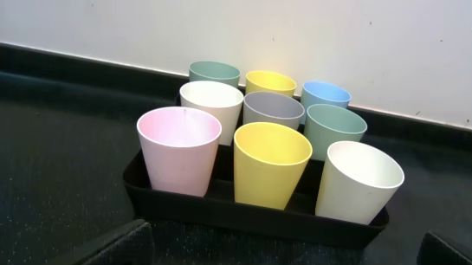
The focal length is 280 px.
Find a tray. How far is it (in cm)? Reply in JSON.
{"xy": [214, 210], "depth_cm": 26.7}
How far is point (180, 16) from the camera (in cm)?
43.2
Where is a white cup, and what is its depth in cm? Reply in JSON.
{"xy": [355, 187], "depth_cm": 24.6}
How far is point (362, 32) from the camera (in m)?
0.455
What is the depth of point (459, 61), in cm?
48.7
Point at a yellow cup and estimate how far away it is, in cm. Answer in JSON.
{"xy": [272, 147], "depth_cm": 31.2}
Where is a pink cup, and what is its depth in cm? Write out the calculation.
Position in the image: (179, 130)
Edge pixels: (169, 191), (182, 107)
Span in pixels = sqrt((182 - 169)**2 + (191 - 107)**2) = 85 px
True span ~ 8.8 cm
Distance = focal length * true span / span in pixels = 280 * 8.8 / 85 = 29.0 cm
